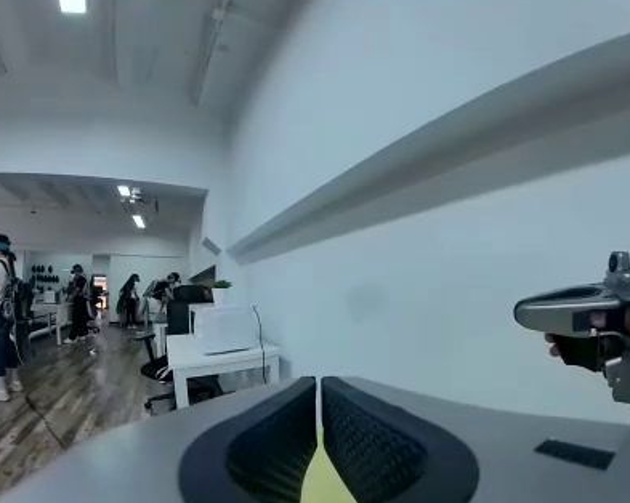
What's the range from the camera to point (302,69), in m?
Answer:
1.092m
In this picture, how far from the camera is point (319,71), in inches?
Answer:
37.3in
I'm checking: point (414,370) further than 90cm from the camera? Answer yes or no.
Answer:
no
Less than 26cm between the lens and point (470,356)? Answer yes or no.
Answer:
no
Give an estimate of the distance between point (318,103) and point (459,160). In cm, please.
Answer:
64.0cm
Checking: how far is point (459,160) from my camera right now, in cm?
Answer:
58.6cm
